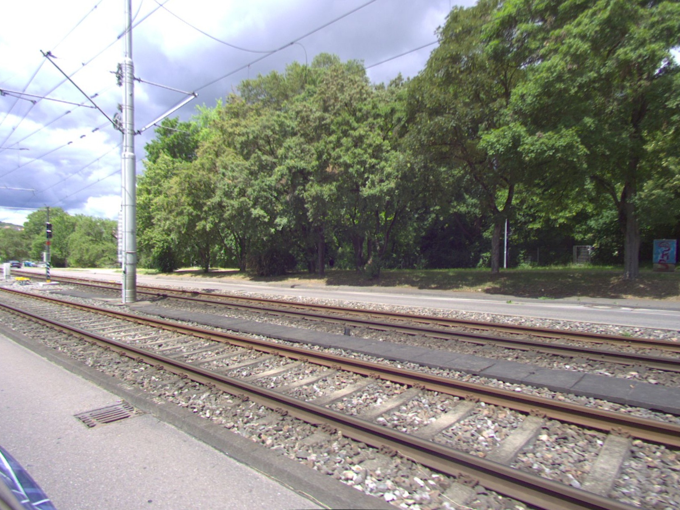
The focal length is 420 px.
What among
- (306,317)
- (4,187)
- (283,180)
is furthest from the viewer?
(4,187)

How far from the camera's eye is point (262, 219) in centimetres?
2278

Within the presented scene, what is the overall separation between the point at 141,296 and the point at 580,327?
14.9 meters

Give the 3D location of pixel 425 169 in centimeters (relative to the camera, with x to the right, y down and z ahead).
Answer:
(303, -296, 1504)

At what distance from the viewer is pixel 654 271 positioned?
57.1ft

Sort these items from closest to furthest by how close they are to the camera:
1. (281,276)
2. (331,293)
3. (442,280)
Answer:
(331,293), (442,280), (281,276)

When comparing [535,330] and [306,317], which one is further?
[306,317]

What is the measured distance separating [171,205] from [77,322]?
67.5 feet

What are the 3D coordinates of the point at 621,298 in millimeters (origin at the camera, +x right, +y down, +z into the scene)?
(8517, 1288, 12790)

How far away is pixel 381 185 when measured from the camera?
56.2ft

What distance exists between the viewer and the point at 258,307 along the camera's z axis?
1109cm

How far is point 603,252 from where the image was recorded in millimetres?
26145

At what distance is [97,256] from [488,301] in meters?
78.8

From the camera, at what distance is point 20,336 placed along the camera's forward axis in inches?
314

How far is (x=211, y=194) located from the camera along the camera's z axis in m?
28.0

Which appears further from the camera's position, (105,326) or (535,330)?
(105,326)

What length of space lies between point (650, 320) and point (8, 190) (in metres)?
45.1

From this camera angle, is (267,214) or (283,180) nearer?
(283,180)

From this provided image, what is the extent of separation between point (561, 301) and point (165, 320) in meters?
11.4

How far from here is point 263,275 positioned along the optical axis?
88.2ft

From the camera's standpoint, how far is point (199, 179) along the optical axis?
26.9 metres

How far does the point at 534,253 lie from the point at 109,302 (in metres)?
29.2

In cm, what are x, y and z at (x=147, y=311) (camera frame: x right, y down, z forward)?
(-519, 149, 1148)
